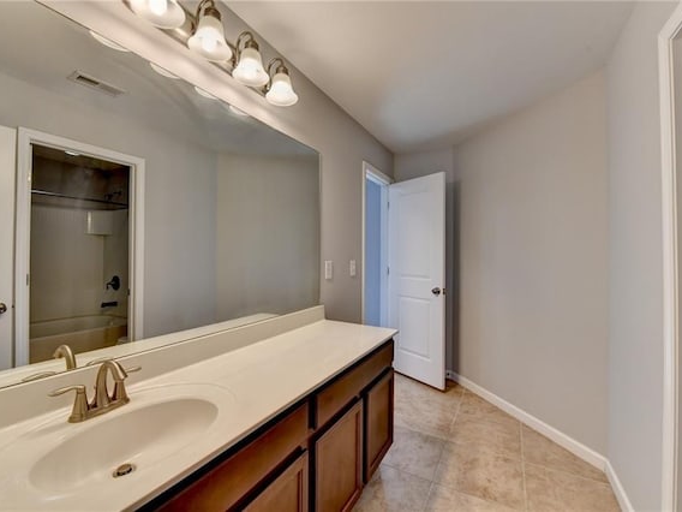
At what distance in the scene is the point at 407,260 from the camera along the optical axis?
3.15 m

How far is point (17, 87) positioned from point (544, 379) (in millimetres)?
2940

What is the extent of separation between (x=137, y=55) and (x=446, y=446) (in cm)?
253

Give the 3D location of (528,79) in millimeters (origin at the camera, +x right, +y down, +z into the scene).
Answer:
(1196, -1118, 1922)

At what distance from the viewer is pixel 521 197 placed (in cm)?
232

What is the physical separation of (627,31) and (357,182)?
5.64 feet

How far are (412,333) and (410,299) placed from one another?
335 mm

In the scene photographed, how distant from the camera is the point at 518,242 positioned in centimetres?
234

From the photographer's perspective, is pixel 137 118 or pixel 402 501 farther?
pixel 402 501

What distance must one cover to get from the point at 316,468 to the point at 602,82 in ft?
8.19

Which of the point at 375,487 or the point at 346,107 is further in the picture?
the point at 346,107

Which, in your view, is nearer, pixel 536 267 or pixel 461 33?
pixel 461 33

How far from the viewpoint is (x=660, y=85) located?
3.59ft

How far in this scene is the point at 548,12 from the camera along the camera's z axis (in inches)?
54.6

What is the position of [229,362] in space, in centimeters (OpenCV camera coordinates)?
(-45, 43, 128)

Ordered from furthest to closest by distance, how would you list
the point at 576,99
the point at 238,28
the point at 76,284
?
the point at 576,99 > the point at 238,28 > the point at 76,284

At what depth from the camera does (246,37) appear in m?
1.48

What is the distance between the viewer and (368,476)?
1.48m

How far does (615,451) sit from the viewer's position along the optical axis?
1.58 m

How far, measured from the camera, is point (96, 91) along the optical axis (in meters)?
1.04

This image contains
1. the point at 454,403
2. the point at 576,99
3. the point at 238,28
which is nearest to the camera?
the point at 238,28

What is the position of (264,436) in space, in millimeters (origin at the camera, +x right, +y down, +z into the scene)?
(-209, 500, 869)

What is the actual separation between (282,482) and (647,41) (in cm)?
212
